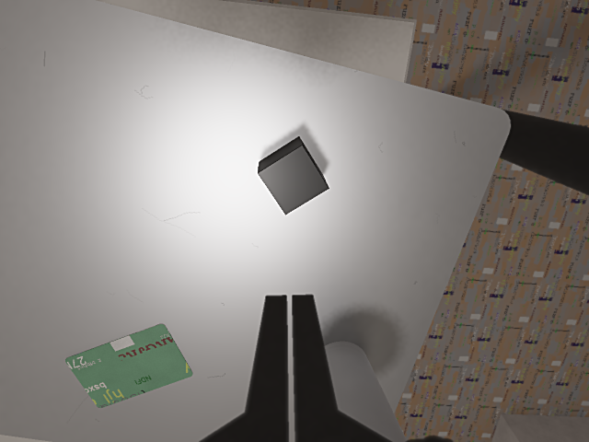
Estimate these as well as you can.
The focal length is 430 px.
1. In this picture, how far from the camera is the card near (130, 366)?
~34.4cm
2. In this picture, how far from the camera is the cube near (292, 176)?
~26.4cm
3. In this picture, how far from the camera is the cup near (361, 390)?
~28.7cm
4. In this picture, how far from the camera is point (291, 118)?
~28.4cm
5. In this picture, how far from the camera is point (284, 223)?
~30.9cm
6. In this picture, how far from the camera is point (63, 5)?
~25.5cm
